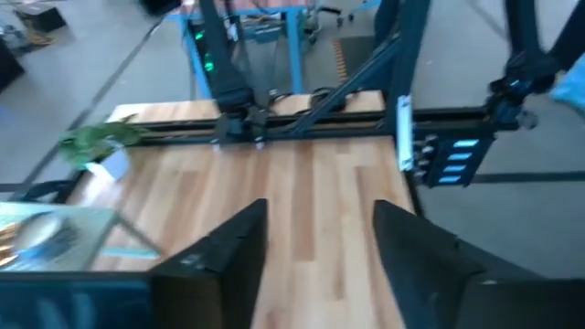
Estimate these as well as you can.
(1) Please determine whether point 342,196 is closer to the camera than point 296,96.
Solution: yes
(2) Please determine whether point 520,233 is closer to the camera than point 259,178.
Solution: no
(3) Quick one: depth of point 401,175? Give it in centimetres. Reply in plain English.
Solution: By my estimate, point 401,175 is 62.8 centimetres from the camera.
